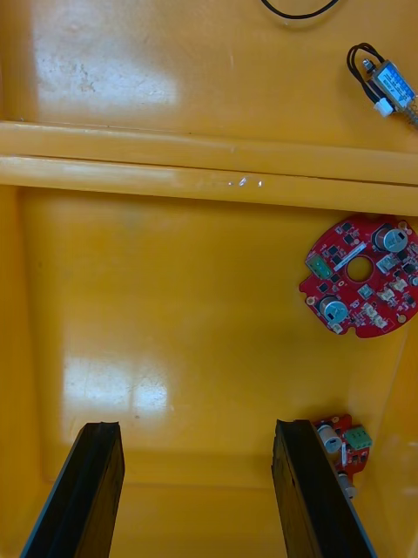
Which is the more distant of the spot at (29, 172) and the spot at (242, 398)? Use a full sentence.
In this photo, of the spot at (29, 172) and the spot at (242, 398), the more distant one is the spot at (242, 398).
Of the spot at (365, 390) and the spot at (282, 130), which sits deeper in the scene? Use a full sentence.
From the camera's viewpoint, the farther of the spot at (365, 390) and the spot at (282, 130) is the spot at (365, 390).
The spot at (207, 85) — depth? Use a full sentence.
The spot at (207, 85) has a depth from the camera of 22cm.
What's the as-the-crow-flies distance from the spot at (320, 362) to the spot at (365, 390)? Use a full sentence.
The direct distance between the spot at (320, 362) and the spot at (365, 390) works out to 5cm.
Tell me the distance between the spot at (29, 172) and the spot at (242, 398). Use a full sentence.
The spot at (242, 398) lies at a distance from the spot at (29, 172) of about 23cm.
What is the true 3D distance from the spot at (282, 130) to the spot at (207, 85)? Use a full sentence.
Measured in 3D, the distance from the spot at (282, 130) to the spot at (207, 85) is 6cm.
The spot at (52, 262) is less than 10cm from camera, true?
no
